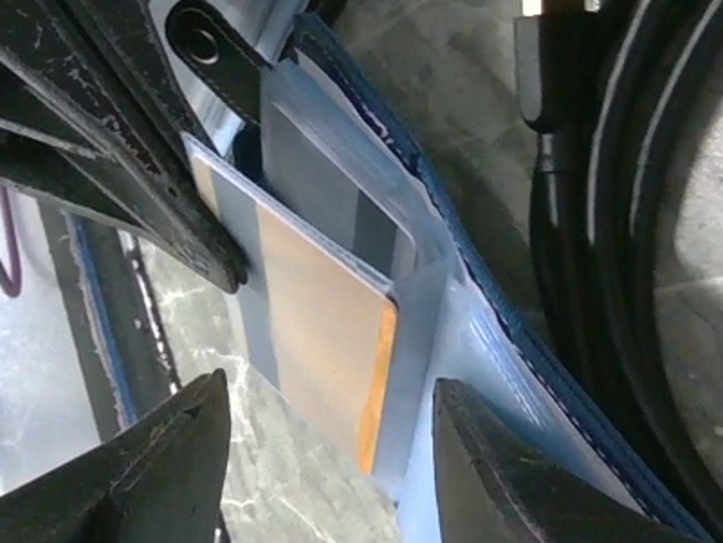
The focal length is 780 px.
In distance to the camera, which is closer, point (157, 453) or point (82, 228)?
point (157, 453)

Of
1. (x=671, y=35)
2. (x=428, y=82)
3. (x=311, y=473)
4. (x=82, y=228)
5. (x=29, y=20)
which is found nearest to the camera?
(x=671, y=35)

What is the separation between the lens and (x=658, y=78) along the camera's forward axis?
0.431 feet

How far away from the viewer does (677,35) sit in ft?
0.424

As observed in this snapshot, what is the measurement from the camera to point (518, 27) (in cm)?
13.4

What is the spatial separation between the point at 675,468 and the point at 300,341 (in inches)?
3.20

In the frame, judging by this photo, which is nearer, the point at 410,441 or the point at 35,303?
the point at 410,441

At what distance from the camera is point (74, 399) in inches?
18.61

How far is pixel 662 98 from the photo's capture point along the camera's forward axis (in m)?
0.129

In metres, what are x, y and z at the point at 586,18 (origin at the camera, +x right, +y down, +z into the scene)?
(0.038, -0.043, 0.135)

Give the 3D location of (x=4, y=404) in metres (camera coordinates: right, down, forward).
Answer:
(-0.317, 0.119, 0.686)

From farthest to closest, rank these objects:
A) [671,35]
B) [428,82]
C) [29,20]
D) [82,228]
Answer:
1. [82,228]
2. [428,82]
3. [29,20]
4. [671,35]

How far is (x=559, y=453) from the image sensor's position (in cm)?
13.2

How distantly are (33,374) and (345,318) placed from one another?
0.480 meters

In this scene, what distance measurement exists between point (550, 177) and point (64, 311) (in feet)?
1.294

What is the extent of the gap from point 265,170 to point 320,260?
0.049m

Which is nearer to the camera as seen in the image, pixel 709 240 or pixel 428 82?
pixel 709 240

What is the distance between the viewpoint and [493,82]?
0.171 m

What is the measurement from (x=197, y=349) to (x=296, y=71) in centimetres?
16.8

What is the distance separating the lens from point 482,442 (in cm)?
10.5

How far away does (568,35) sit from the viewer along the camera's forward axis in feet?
0.436

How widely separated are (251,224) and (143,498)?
0.264 feet

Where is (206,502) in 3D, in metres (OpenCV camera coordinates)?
(-0.025, 0.037, 0.124)
